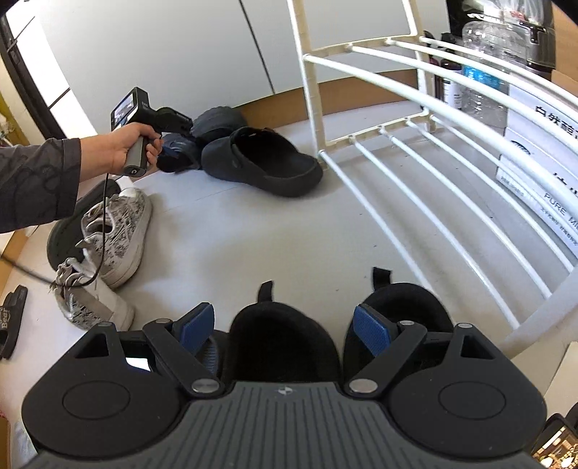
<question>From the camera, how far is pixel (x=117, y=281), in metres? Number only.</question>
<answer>0.408</answer>
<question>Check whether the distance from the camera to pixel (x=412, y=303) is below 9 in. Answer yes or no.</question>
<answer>yes</answer>
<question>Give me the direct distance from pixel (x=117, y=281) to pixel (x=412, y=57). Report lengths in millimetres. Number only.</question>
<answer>803</answer>
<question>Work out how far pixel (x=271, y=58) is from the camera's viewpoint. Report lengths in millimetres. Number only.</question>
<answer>496</answer>
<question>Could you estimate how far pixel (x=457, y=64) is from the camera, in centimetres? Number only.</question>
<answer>41.2</answer>
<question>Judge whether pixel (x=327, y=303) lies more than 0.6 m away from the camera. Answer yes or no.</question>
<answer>no</answer>
